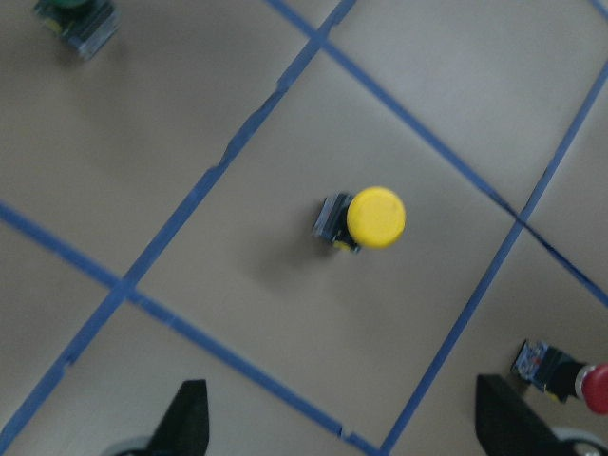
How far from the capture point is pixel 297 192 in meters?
0.338

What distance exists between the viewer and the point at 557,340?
1.345ft

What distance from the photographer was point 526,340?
1.307 feet

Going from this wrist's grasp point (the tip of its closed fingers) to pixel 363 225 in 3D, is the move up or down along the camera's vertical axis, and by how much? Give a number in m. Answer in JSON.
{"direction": "up", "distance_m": 0.059}

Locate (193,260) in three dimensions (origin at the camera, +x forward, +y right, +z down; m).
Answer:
(0.313, -0.080, 0.023)

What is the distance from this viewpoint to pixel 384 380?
0.357 meters

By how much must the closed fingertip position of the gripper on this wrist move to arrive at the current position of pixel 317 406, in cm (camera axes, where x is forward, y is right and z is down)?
(17.9, -0.3, 7.9)

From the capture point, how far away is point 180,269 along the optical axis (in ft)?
1.019

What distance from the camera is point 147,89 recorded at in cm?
30.6

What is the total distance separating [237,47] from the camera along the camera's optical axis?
12.83 inches

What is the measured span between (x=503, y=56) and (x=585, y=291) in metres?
0.235

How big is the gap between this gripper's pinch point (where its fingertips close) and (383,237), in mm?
127

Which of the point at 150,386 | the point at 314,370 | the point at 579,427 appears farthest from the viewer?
the point at 579,427

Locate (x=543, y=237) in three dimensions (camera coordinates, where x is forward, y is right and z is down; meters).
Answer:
(0.409, 0.220, 0.009)

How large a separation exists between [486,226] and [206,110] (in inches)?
10.07

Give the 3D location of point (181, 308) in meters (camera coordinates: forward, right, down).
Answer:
(0.310, -0.087, 0.056)

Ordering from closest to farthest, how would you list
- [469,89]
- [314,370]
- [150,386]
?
[150,386] → [314,370] → [469,89]

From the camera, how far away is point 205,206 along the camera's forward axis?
0.316 m

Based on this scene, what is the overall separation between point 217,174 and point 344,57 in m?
0.139

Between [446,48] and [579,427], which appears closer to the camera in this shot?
[446,48]

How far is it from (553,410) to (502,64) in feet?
1.056

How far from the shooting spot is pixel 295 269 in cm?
33.6

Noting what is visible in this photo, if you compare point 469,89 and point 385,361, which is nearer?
point 385,361

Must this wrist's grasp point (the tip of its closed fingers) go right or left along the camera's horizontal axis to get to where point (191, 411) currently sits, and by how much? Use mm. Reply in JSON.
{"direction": "left", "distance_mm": 44}

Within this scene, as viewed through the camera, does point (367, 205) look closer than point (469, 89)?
Yes

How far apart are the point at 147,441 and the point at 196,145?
0.207 meters

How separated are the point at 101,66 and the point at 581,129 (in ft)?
1.397
